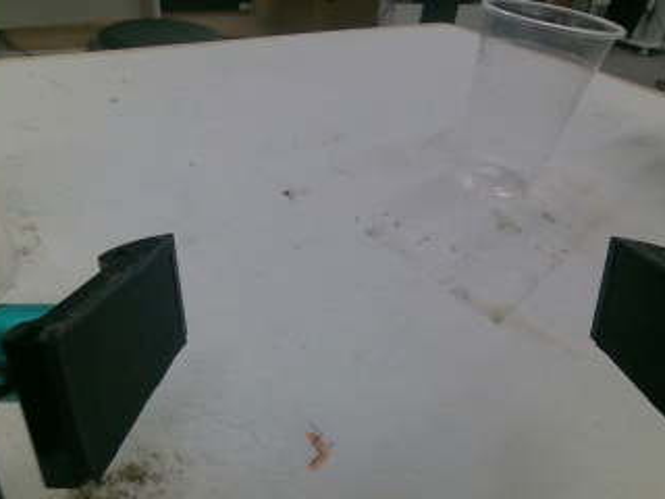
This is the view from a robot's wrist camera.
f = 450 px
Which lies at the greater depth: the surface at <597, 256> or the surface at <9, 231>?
surface at <597, 256>
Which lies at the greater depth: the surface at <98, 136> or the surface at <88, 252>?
surface at <98, 136>
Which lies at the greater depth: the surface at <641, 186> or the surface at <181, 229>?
surface at <641, 186>
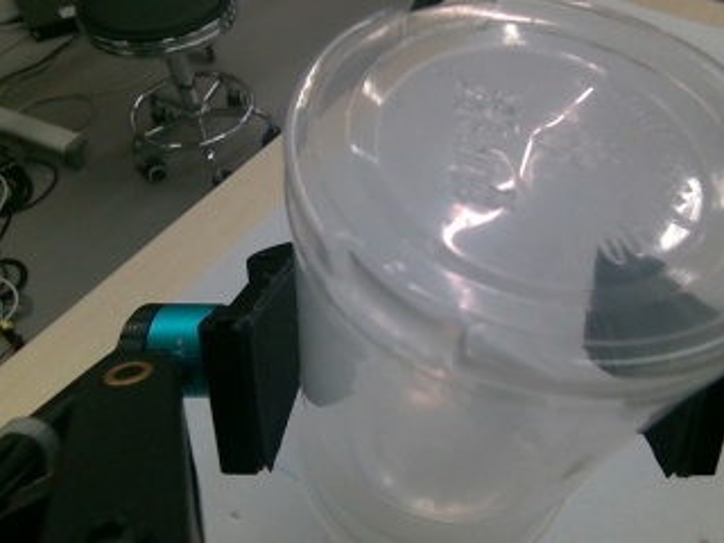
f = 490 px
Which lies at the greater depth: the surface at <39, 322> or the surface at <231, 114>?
surface at <231, 114>
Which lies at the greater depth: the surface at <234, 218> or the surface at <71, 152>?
surface at <71, 152>
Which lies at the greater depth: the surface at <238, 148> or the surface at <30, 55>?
surface at <30, 55>
